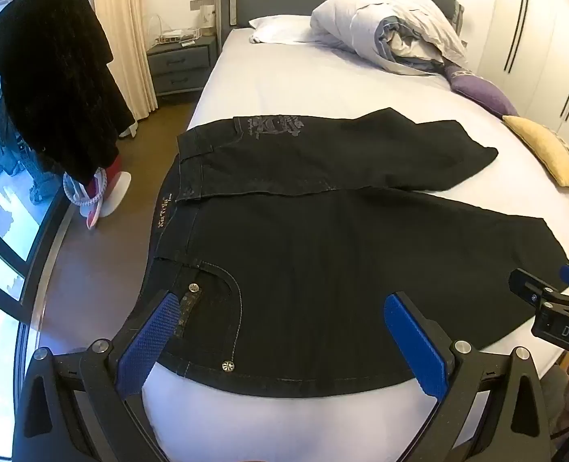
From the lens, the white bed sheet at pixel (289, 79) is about 66 cm away.
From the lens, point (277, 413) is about 19 cm away.
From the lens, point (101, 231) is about 96 cm away.
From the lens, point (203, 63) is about 141 cm away.
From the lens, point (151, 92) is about 145 cm away.
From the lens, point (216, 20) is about 135 cm away.
